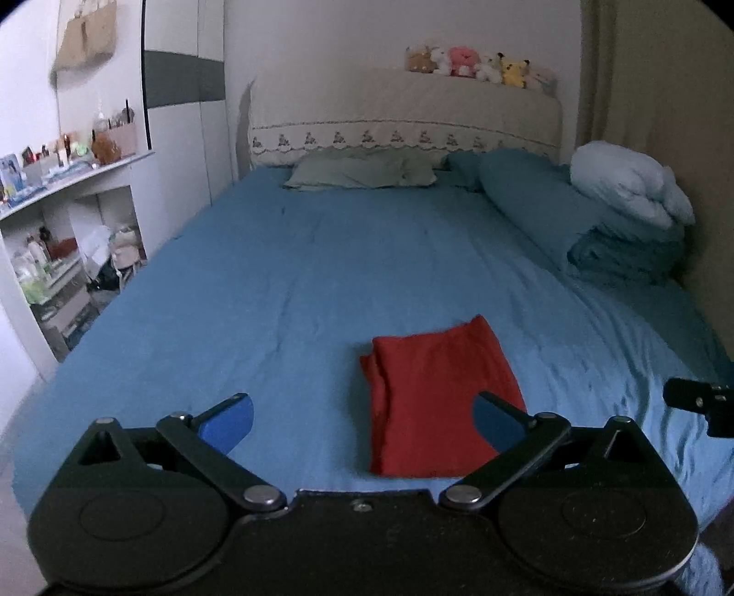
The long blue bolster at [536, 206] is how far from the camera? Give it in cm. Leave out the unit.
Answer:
94.0
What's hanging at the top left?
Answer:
a beige bag
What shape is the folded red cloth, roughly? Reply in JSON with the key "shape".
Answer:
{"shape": "rectangular"}
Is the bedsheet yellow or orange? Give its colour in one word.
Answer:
Blue
